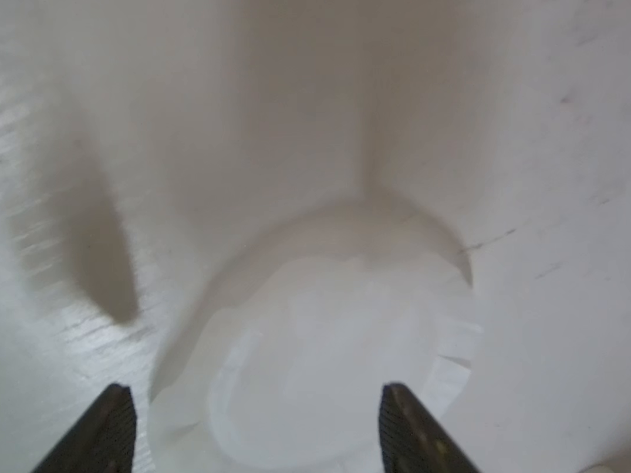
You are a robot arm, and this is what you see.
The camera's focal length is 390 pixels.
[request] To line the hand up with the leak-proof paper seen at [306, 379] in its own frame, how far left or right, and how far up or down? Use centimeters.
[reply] 1.7 centimeters to the right and 3.1 centimeters down
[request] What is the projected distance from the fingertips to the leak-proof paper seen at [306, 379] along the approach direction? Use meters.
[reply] 0.031 meters
